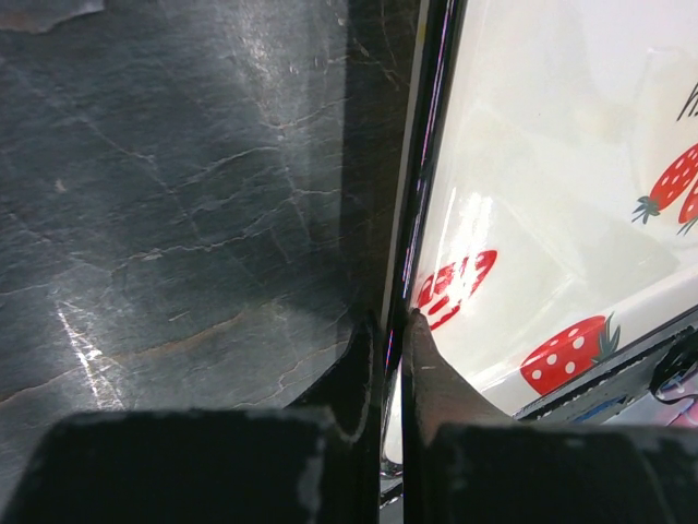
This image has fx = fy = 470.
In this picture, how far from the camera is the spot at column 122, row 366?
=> 4.6 in
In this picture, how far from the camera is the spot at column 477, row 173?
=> 5.1 in
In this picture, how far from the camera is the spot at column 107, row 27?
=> 2.9 in
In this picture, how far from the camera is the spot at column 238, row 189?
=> 4.0 in
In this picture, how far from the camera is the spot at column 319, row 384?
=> 3.6 in
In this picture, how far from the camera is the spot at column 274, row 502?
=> 1.2 in
